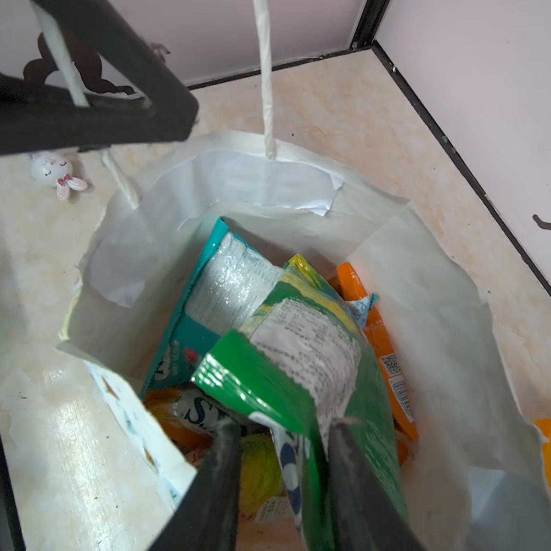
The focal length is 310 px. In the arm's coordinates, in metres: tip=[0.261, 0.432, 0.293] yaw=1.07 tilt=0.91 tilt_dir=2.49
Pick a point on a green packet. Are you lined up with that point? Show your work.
Green packet: pixel (292, 370)
Where the gripper would land, going straight down: (277, 437)
Error right in the picture ≈ 0.006 m
Error up in the picture ≈ 0.019 m
Picture right, in the arm's axes = (cos(yaw), sin(yaw)) = (cos(1.07), sin(1.07)) = (0.480, 0.877)
Picture up, in the arm's axes = (-sin(yaw), cos(yaw)) = (-0.877, 0.480)
Move = error right * picture right + error up * picture up = 0.006 * (0.480, 0.877) + 0.019 * (-0.877, 0.480) = (-0.014, 0.014) m
Target = tip + move = (0.261, 0.432) + (-0.014, 0.014) = (0.247, 0.446) m
Length of the move = sqrt((-0.014)^2 + 0.014^2) = 0.01980 m
Lined up (within 0.02 m)? 0.01980 < 0.02, so yes
